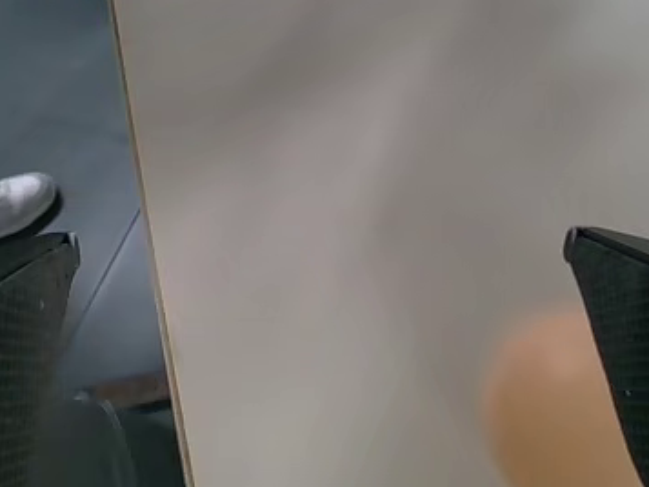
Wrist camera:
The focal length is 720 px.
More than 0.4 metres between the camera and the spot at x=404, y=237?
A. Yes B. No
=> B.
Of the spot at x=424, y=331 and the spot at x=397, y=24, is the latter farther from the camera?
A. No B. Yes
=> B.
Along the viewing direction, how far away is the spot at x=155, y=189?
A. 0.195 metres B. 0.911 metres C. 0.422 metres D. 0.090 metres
=> A.
how far away is the spot at x=195, y=353 from the camera in this shot
A. 0.169 metres B. 0.083 metres
=> A.
Give an estimate of the distance between the spot at x=155, y=189 and the spot at x=397, y=24.
A. 0.055 metres B. 0.089 metres
=> B.
So how far away from us is the spot at x=377, y=427 in this picture?
A. 0.154 metres B. 0.033 metres C. 0.331 metres D. 0.072 metres
=> A.
Please compute the straight-line distance between the spot at x=424, y=331 and the spot at x=195, y=353.
A. 0.053 metres B. 0.034 metres C. 0.021 metres D. 0.085 metres
=> A.
